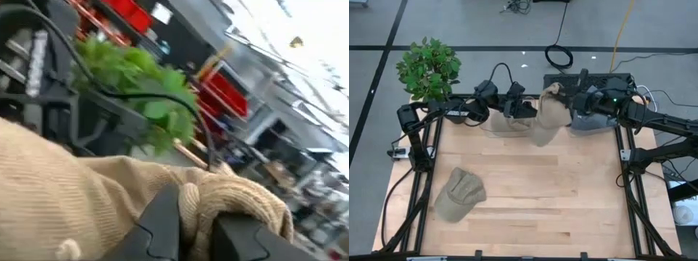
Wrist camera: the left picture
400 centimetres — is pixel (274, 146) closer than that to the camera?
no
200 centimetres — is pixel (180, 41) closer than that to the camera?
no
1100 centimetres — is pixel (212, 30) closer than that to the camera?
yes
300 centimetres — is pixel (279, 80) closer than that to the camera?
no
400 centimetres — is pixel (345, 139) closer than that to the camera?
no
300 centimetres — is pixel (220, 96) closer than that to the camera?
no
